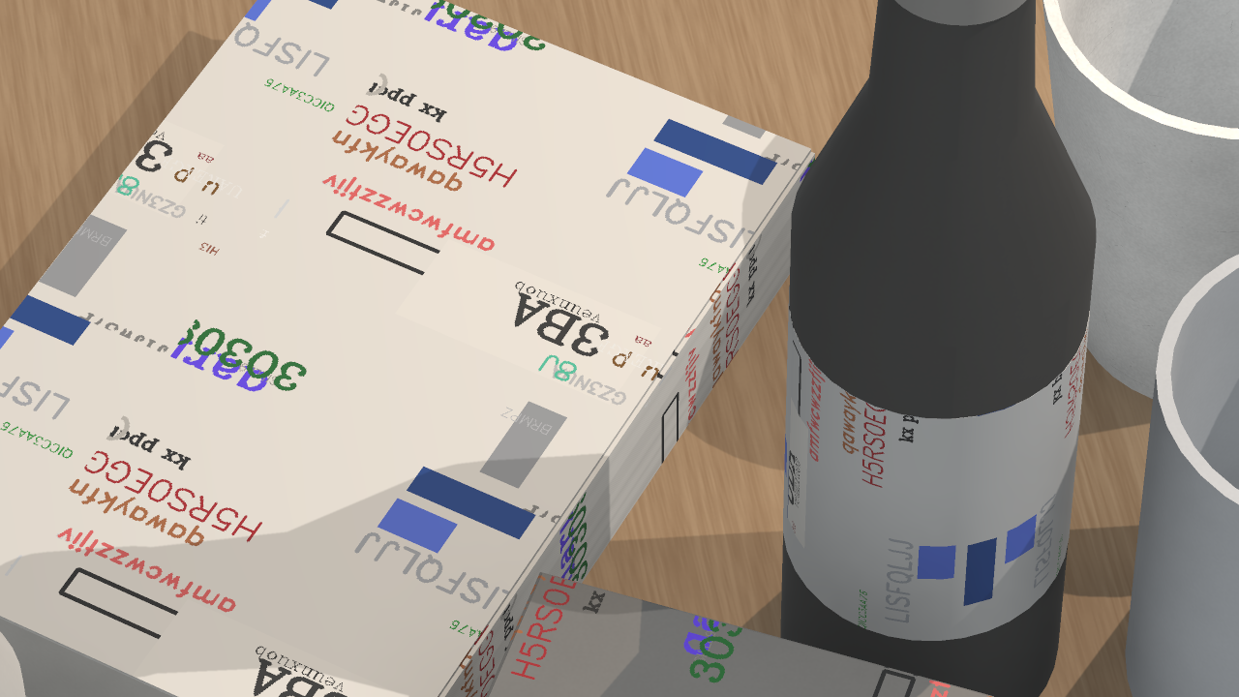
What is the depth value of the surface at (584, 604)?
Looks like 3.7 ft.
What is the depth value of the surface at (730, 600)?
Looks like 4.0 ft.
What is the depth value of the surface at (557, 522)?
Looks like 3.9 ft.
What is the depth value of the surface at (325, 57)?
Looks like 4.2 ft.
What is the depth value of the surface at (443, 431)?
Looks like 4.0 ft.
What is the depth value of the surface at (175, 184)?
Looks like 4.1 ft.
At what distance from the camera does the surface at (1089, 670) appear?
Maybe 3.9 ft.
